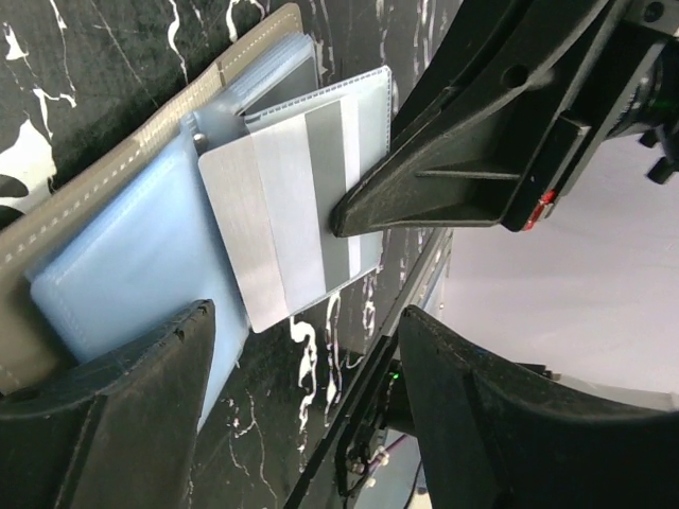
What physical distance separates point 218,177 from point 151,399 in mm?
68

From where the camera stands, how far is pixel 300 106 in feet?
0.448

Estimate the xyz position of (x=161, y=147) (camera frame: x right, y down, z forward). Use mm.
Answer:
(-47, -28, 119)

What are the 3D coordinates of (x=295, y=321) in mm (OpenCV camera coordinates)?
(-24, 36, 242)

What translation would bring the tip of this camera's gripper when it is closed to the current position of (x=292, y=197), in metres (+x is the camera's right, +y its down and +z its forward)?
(-0.005, -0.038, 0.006)

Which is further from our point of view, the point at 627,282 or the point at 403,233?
the point at 627,282

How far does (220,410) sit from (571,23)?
0.631 feet

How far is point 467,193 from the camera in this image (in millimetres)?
203

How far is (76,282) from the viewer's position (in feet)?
0.313

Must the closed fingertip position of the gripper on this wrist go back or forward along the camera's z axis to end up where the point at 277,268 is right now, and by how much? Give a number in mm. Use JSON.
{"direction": "forward", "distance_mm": 20}

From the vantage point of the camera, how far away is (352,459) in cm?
38.3

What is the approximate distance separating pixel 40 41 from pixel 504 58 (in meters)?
0.143

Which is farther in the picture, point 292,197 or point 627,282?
point 627,282

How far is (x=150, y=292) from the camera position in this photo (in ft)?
0.394

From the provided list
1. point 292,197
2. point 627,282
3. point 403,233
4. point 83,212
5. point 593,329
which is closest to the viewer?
point 83,212

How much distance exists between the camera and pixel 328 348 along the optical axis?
0.972 feet

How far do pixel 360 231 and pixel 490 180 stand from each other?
0.217ft

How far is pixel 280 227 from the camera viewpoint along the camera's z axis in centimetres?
15.9

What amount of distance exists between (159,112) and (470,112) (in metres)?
0.106

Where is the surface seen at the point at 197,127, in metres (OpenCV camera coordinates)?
(-0.041, -0.036, 0.129)

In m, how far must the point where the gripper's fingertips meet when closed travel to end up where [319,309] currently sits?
0.123

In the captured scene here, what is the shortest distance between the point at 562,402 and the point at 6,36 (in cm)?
12.3

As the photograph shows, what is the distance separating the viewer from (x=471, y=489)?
0.085 meters

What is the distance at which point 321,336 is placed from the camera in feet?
0.924

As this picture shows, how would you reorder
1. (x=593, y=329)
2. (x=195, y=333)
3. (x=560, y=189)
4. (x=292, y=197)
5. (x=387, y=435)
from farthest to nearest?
1. (x=593, y=329)
2. (x=387, y=435)
3. (x=560, y=189)
4. (x=292, y=197)
5. (x=195, y=333)

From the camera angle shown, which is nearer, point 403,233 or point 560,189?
point 560,189

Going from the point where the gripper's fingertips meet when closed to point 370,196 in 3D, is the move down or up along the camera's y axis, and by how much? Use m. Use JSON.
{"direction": "up", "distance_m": 0.040}
